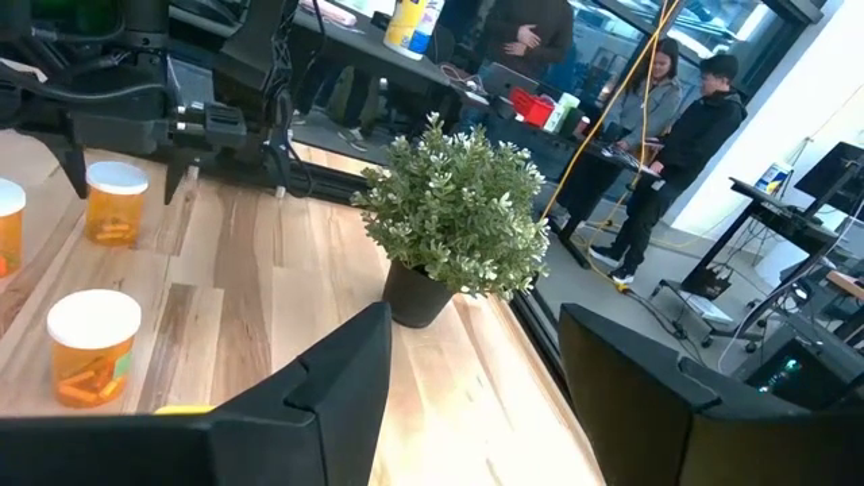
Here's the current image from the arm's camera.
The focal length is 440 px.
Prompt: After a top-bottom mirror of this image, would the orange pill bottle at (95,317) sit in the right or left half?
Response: left

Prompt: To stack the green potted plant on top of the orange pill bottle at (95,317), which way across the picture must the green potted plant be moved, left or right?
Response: left

